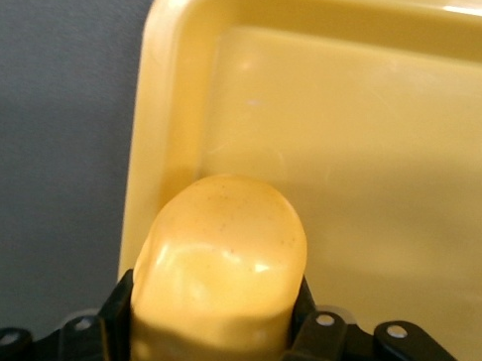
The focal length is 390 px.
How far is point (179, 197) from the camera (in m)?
0.133
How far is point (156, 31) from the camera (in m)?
0.144
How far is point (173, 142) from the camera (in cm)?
15.7
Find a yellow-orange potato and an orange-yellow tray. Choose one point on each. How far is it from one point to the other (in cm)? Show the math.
Yellow-orange potato: at (219, 278), depth ≈ 11.6 cm
Orange-yellow tray: at (396, 165), depth ≈ 17.6 cm
Gap across the image ≈ 8.5 cm
Depth gap = 17.6 - 11.6 = 6.0 cm
Total distance = √(gap across the image² + depth gap²) = √(8.5² + 6.0²) = 10.4 cm
